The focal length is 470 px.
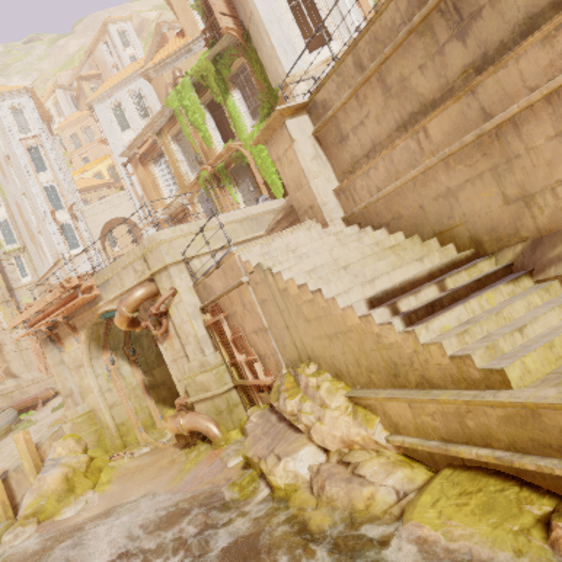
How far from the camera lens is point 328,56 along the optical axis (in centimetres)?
1996

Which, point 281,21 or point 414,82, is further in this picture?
point 281,21

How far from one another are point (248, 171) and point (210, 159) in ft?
7.67

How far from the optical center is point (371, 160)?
9.90 meters

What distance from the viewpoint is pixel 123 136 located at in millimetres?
42945

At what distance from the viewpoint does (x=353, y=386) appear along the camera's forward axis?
326 inches

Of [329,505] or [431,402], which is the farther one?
[329,505]

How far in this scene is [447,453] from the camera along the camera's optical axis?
6312mm

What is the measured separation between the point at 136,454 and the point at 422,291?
12677mm

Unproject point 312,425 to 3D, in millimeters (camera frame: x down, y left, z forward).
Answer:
(2705, -539, 8665)

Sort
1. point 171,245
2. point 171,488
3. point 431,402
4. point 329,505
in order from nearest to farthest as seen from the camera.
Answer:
point 431,402 < point 329,505 < point 171,488 < point 171,245

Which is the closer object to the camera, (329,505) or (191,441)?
(329,505)

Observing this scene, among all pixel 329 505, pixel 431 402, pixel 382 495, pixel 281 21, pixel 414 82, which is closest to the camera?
pixel 431 402

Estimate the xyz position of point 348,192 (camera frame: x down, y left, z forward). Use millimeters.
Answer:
(-1910, -1405, 10846)

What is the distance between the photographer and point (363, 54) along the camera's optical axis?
31.1ft

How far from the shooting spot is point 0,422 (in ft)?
65.1

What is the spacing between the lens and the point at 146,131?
27.5 meters

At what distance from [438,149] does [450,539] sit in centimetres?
604

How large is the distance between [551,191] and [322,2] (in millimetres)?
16047

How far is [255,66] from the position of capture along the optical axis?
22.5 m

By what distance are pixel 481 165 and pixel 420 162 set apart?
1.18 metres

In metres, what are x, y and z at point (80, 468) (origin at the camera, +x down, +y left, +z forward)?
(6.25, 6.68, 14.31)

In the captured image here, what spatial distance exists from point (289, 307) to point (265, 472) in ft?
10.4
